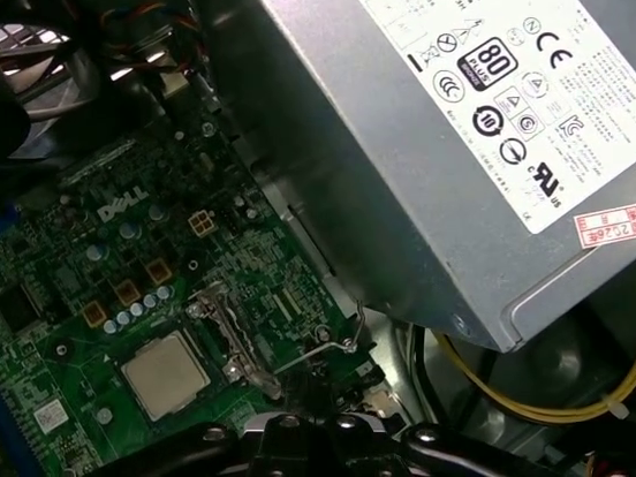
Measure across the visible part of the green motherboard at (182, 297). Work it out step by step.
Real size ≈ 15.9 cm
Edge pixels: (9, 410), (287, 230)
Size in the image = sqrt((287 - 9)^2 + (410 - 230)^2) = 331 px
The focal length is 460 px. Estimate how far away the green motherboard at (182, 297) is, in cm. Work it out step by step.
Depth = focal length * real size / size in the image = 460 * 15.9 / 331 = 22.1 cm
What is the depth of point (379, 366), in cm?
21.7
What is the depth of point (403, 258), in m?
0.115
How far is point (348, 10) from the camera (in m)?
0.100
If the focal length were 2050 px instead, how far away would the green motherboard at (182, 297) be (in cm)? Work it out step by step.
Depth = focal length * real size / size in the image = 2050 * 15.9 / 331 = 98.5 cm
